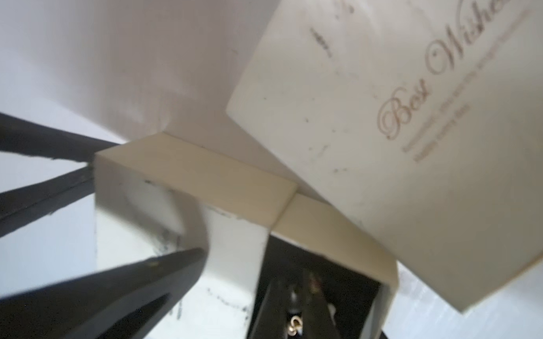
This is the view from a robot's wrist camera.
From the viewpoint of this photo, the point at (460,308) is 3.0 inches away.
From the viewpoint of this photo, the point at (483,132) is 2.4 inches away.
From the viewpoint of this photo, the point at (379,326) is 3.5 inches away.
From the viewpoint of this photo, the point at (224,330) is 4.3 inches away.
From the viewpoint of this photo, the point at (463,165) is 2.5 inches away.
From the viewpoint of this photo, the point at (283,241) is 3.5 inches away.
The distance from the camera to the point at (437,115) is 2.5 inches.
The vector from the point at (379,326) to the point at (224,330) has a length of 2.3 inches.
